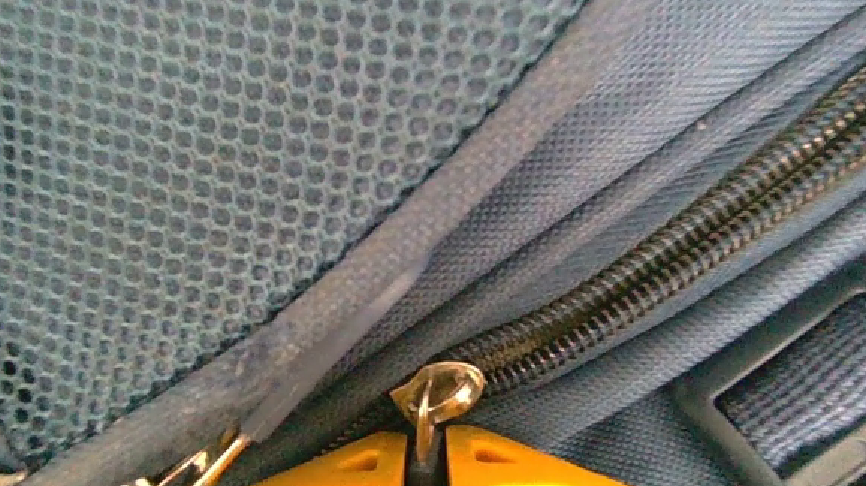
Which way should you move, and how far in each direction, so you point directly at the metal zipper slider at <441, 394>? The end effector points straight at the metal zipper slider at <441, 394> after shifting 0.003 m right and 0.013 m up.
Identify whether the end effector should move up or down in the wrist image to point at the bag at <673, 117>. To point straight at the bag, the robot's hand shifts in its camera picture up.
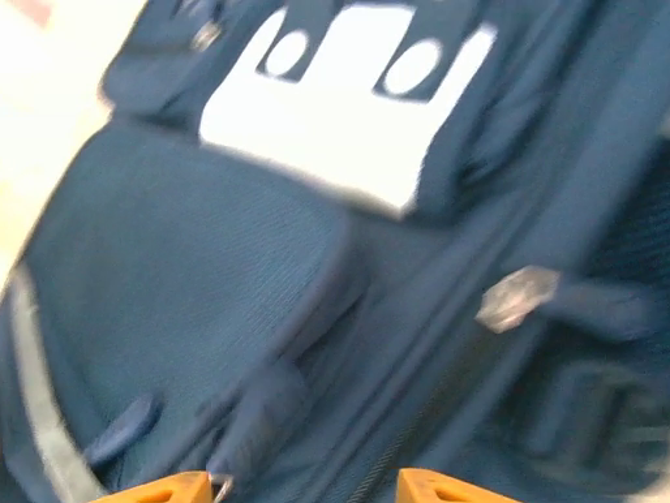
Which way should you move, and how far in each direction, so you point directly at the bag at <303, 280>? The end effector points straight at the bag after shifting 0.001 m left and 0.020 m up.
